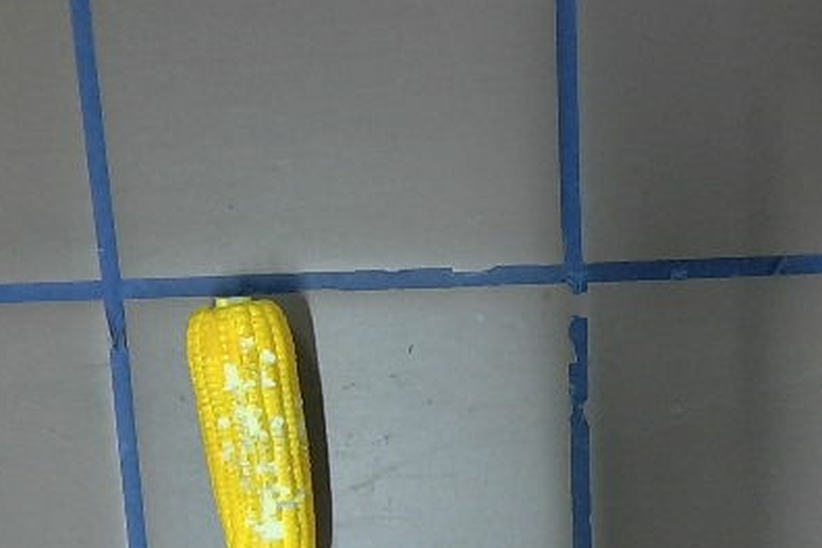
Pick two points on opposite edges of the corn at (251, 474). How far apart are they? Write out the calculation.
Physical span ≈ 4.6 cm
Edges: (212, 481), (308, 465)
Span in the image = sqrt((308 - 212)^2 + (481 - 465)^2) = 97 px
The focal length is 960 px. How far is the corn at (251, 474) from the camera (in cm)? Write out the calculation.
Depth = focal length * physical span / span in the image = 960 * 4.6 / 97 = 45.5 cm
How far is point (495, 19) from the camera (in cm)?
46.6
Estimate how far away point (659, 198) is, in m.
0.48
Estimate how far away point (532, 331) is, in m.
0.49
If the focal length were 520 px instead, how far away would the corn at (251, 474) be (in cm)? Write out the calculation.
Depth = focal length * physical span / span in the image = 520 * 4.6 / 97 = 24.7 cm
